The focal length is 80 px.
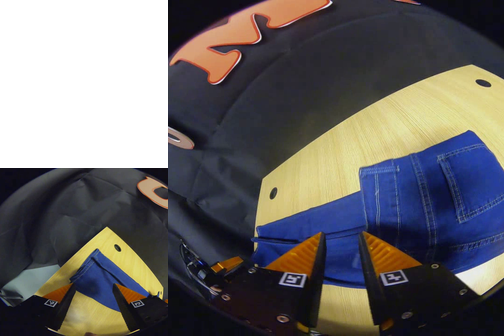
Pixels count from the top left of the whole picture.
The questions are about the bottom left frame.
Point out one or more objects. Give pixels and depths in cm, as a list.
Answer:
- jeans (99, 280): 24.3 cm
- desk (129, 261): 39.2 cm
- stitched cuff (90, 262): 27.4 cm

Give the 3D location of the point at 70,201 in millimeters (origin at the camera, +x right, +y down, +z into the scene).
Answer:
(-99, -363, 364)

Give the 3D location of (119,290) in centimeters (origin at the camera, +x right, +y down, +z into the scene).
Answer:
(6.0, 7.7, 10.4)

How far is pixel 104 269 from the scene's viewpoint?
27.6 cm

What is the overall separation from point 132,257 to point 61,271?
0.455m

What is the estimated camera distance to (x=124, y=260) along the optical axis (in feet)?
1.232

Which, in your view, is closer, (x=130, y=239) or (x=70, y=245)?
(x=130, y=239)

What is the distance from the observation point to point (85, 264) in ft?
0.863

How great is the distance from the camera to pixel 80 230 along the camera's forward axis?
0.557 metres

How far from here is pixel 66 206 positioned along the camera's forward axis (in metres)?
0.390

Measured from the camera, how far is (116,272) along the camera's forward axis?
29.4cm

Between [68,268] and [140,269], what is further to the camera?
[140,269]

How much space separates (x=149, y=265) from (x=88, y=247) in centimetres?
56.8

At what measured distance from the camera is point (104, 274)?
10.38 inches

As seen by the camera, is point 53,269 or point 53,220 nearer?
point 53,220

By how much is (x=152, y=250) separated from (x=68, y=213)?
65.7cm

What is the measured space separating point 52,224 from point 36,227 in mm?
124

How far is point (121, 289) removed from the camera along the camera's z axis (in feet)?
0.344
